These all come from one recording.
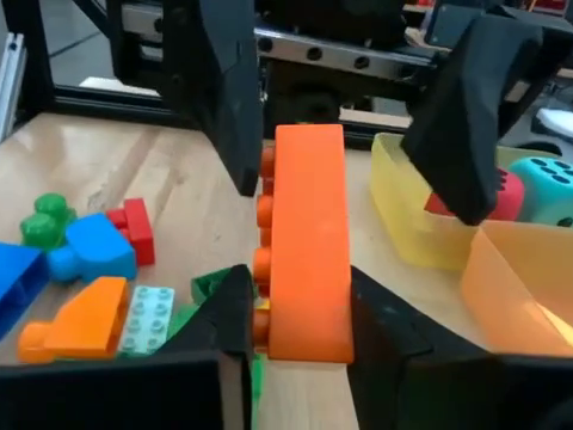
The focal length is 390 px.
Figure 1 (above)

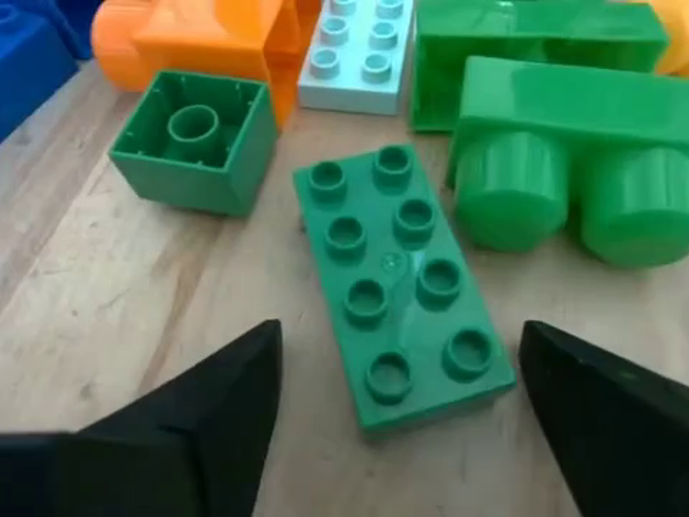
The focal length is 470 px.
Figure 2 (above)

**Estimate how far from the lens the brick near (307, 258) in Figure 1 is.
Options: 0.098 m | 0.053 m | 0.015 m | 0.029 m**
0.098 m

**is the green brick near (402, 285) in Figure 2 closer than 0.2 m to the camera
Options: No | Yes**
Yes

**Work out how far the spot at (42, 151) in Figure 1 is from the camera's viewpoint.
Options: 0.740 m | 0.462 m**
0.462 m

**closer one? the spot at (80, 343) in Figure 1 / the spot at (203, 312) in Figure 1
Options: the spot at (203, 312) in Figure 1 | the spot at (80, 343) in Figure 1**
the spot at (203, 312) in Figure 1

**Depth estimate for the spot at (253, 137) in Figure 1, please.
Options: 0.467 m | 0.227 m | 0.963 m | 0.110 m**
0.110 m

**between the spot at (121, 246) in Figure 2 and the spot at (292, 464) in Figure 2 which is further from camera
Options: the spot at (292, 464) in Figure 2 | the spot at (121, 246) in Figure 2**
the spot at (121, 246) in Figure 2

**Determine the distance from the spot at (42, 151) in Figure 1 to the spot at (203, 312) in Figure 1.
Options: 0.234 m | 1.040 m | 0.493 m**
0.493 m

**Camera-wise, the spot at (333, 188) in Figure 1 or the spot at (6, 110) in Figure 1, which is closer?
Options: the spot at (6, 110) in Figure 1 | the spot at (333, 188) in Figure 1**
the spot at (333, 188) in Figure 1

